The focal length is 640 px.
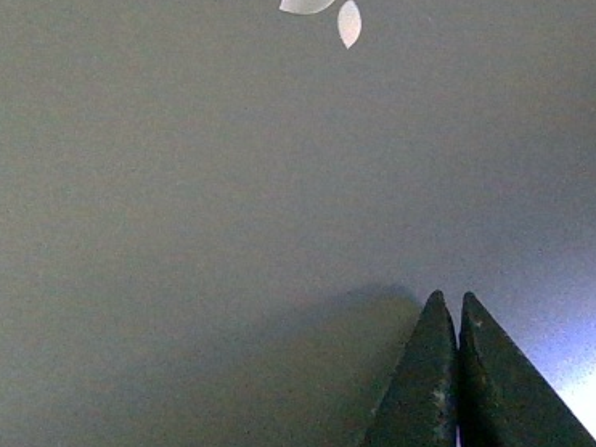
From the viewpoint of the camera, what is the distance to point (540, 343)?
107mm

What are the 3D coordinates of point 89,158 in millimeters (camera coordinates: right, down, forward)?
(-30, -10, 98)

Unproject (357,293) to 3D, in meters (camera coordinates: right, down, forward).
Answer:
(0.010, 0.011, 0.103)

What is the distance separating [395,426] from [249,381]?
32 millimetres

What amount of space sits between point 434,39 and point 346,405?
67mm

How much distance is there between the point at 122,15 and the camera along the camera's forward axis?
10.3 cm

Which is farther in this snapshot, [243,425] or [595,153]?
[595,153]

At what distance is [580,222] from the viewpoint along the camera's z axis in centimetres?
11.5

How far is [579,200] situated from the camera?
116 millimetres

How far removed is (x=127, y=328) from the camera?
94 mm

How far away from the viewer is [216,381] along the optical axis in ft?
0.31

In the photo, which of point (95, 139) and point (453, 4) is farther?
point (453, 4)

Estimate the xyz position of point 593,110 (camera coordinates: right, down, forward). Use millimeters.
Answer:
(60, -23, 123)

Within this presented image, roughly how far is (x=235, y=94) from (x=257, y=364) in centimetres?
4.2

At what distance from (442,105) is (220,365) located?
58mm

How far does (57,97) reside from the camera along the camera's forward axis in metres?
0.10

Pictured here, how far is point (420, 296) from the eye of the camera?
10.4 cm

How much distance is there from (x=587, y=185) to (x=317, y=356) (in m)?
0.06

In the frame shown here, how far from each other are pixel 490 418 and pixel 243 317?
0.04 metres

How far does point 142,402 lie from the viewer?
0.305 ft

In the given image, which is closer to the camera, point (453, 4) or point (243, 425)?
point (243, 425)
